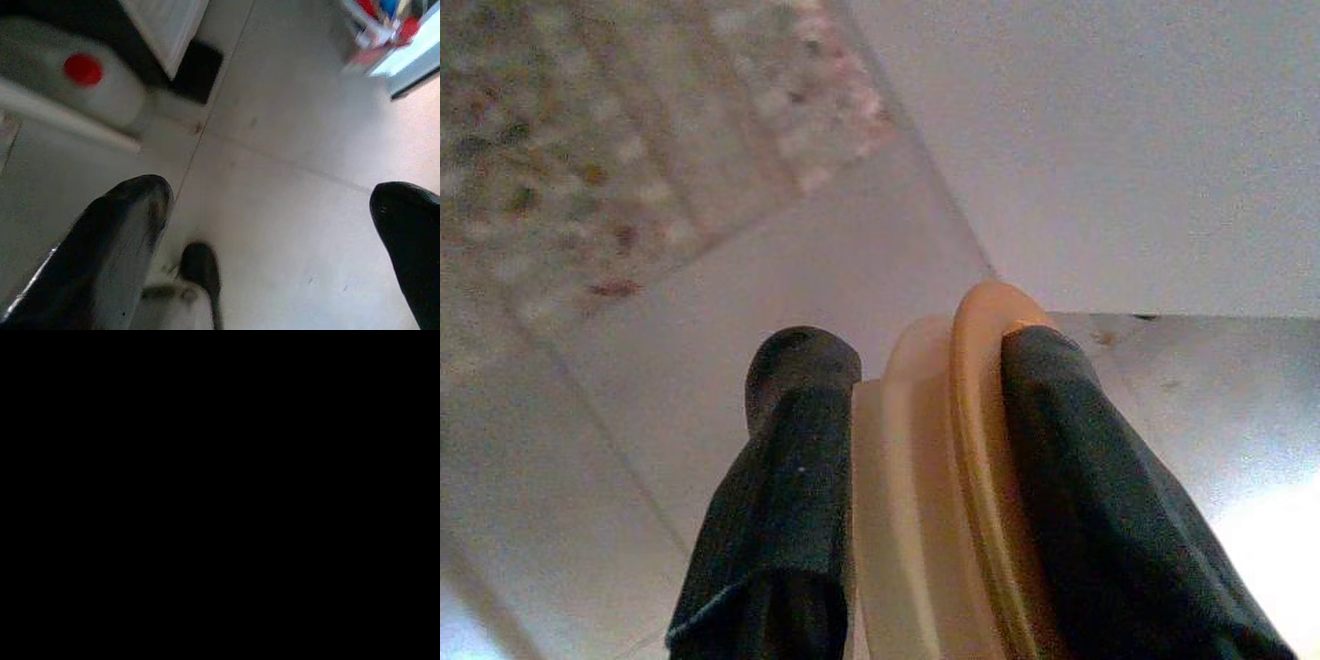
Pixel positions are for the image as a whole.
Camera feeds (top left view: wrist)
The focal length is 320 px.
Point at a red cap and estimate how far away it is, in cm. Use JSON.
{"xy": [86, 69], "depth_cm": 46.1}
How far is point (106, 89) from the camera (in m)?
0.497
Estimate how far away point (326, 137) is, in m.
0.656
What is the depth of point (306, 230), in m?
0.645
